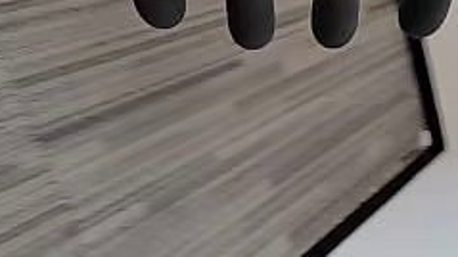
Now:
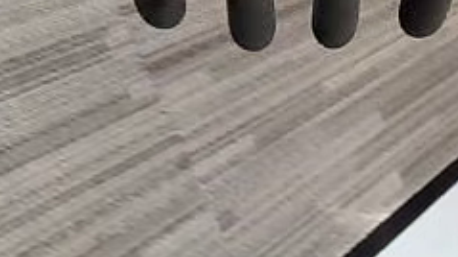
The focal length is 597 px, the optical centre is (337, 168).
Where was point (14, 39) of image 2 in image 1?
out of view
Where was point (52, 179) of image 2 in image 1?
out of view
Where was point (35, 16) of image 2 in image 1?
out of view
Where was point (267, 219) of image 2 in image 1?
out of view
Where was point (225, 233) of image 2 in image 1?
out of view
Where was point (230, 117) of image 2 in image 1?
[122, 185]
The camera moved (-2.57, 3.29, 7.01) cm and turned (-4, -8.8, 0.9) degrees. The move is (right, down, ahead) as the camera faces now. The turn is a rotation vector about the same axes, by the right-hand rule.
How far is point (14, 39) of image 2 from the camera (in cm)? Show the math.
Match in image 1: out of view, so can't triangulate
Depth ~ 60.1 cm
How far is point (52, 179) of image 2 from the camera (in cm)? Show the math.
Match in image 1: out of view, so can't triangulate
Depth ~ 62.8 cm
